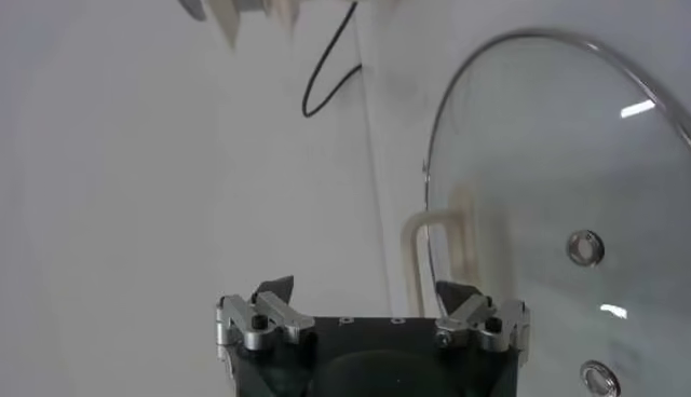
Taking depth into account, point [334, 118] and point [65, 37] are 47.1 cm apart.
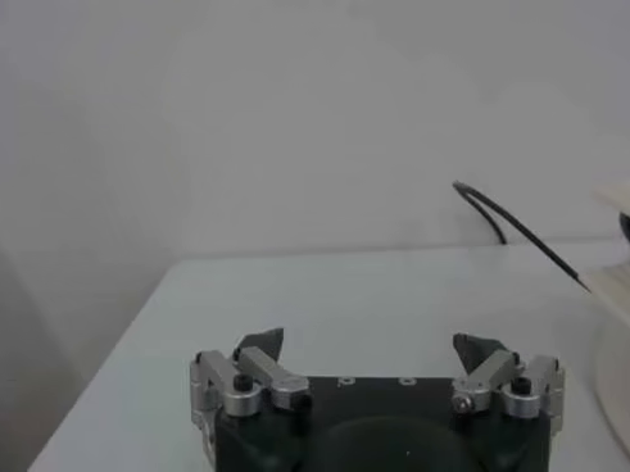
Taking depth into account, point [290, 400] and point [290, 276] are 39.0 cm apart.
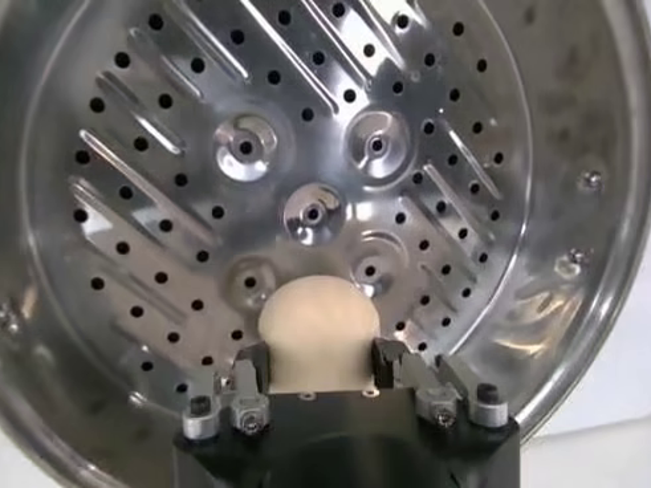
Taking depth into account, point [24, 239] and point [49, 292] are 2.9 cm apart.
